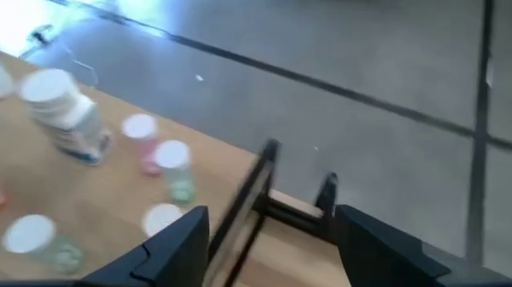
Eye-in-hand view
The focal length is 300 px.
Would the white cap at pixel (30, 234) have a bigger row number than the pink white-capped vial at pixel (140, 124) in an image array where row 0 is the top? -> yes
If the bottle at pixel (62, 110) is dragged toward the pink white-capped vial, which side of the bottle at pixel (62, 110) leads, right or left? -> right
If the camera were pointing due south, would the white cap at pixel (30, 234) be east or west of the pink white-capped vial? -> east
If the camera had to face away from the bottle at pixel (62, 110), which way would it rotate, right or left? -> right
